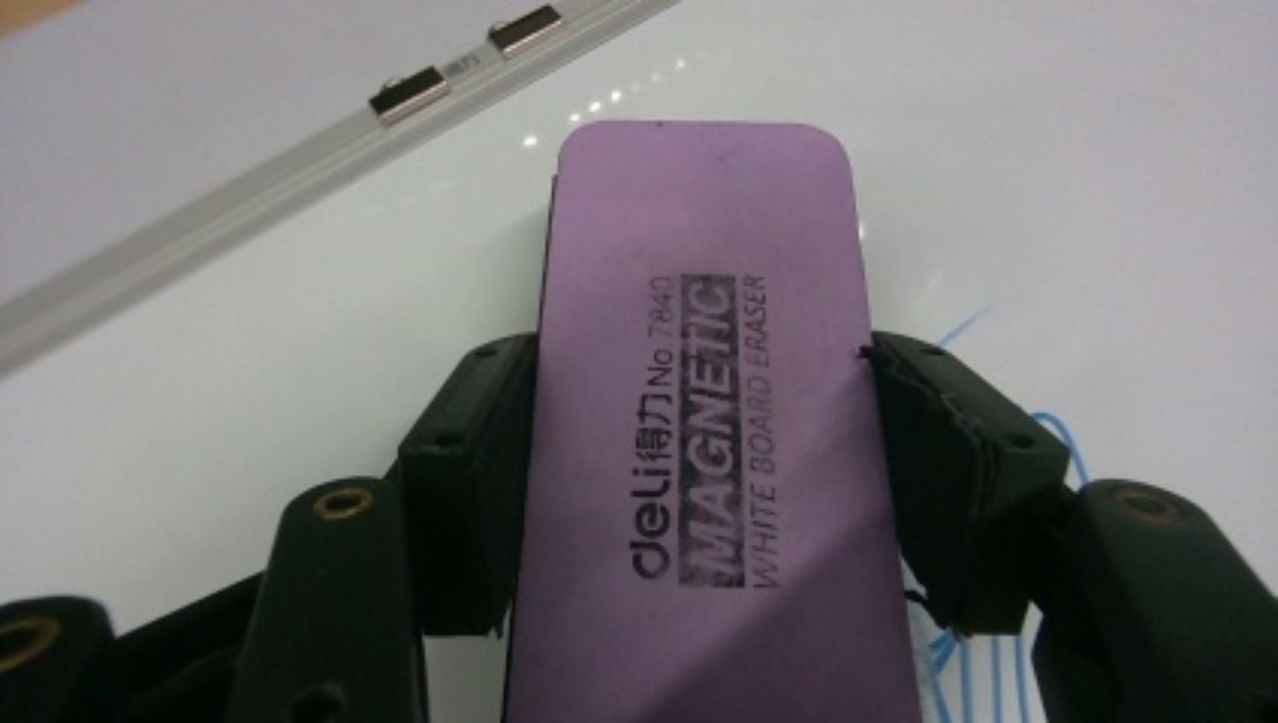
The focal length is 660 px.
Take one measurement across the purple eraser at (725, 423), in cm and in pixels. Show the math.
True span ≈ 4.4 cm
Opposite edges: (535, 423), (875, 423)
Apparent span = 875 − 535 = 340 px
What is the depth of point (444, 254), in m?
0.143
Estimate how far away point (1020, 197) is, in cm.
14.1
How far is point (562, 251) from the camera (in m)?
0.096
